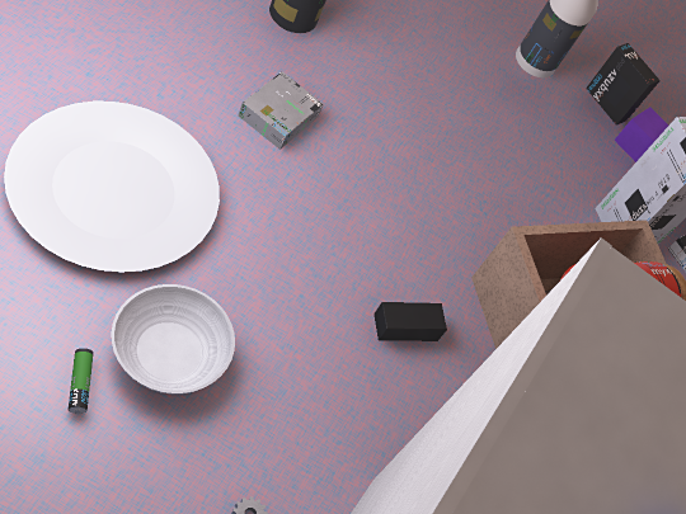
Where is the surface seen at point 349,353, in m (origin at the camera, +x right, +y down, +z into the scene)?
(0.008, 0.111, 1.146)

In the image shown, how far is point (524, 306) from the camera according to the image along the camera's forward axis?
1145mm

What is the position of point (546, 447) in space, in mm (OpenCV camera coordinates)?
(119, 112, 575)

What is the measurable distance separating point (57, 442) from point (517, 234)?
1.811 ft

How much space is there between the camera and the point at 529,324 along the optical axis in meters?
0.720

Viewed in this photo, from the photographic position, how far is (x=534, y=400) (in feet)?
1.934

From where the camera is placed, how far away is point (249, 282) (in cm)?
115.6

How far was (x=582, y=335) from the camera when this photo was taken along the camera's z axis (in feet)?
2.055

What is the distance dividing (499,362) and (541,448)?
0.513ft

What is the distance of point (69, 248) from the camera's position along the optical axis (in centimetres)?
109.6

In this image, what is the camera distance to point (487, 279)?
1.220m

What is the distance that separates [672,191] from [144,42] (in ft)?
2.305

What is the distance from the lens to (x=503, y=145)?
1.399 metres

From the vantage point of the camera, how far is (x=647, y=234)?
122.2cm

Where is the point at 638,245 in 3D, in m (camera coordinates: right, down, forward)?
(0.373, -0.014, 1.235)
